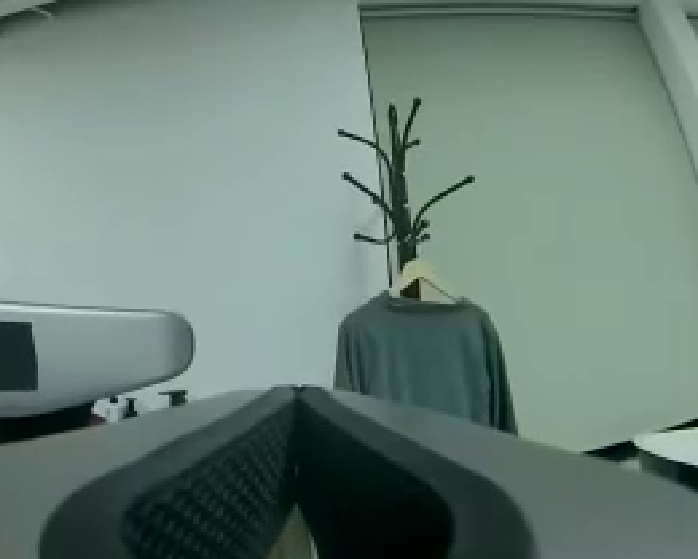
Depth reading at the spot at pixel (476, 224)? Roughly is fine. Don't use digits. one hundred sixty-four centimetres
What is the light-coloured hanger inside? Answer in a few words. The neck of a grey-green top
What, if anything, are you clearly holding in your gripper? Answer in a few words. Nothing that can be clearly seen
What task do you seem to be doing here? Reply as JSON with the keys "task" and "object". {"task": "hanging up or taking down a garment at a coat stand", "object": "long-sleeved top on a hanger"}
Which of the rack @ (395, 186) and the spot at pixel (344, 68) is at the front, depth-wise? the rack @ (395, 186)
